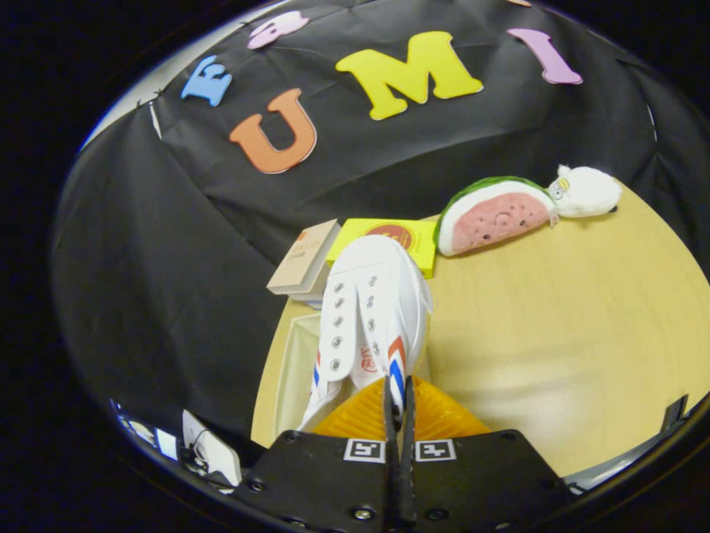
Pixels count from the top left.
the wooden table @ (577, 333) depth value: 24.5 cm.
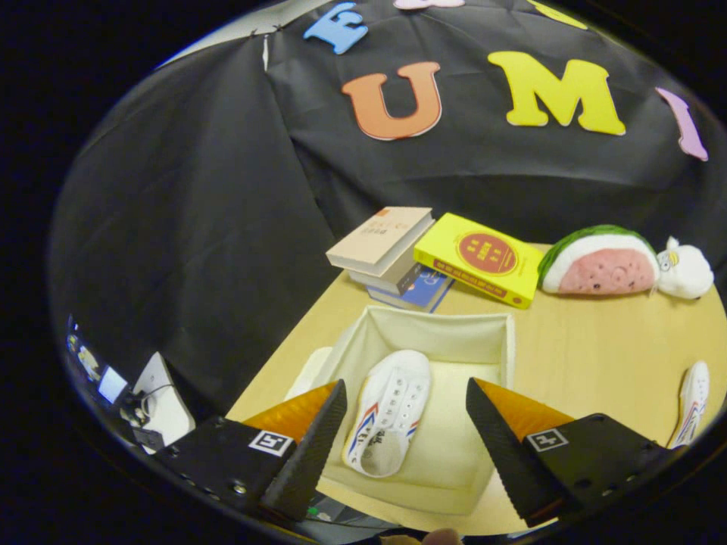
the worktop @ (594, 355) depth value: 25.0 cm.
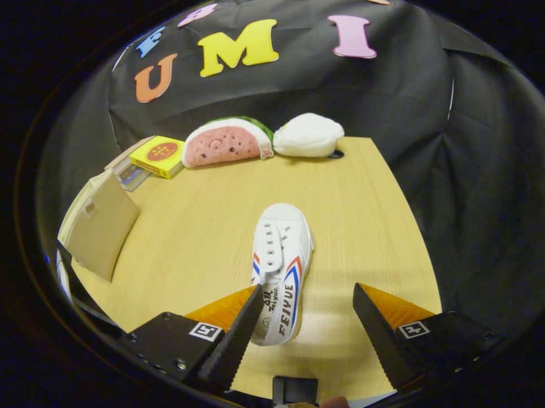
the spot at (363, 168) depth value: 41.3 cm.
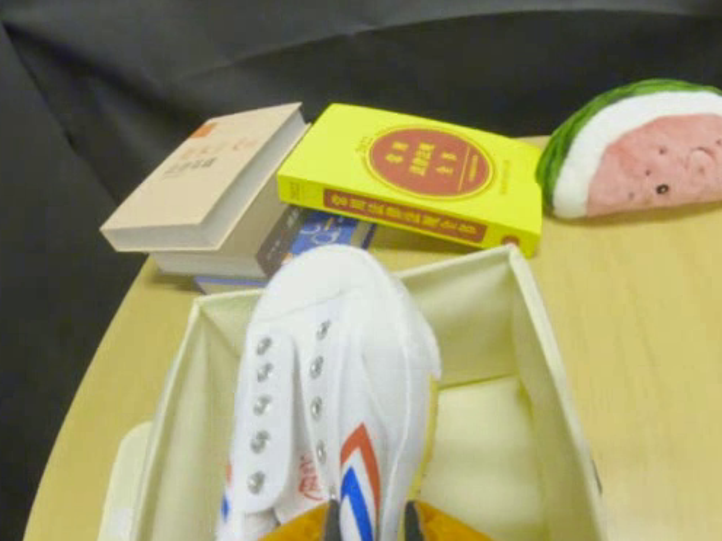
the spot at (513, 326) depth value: 27.4 cm.
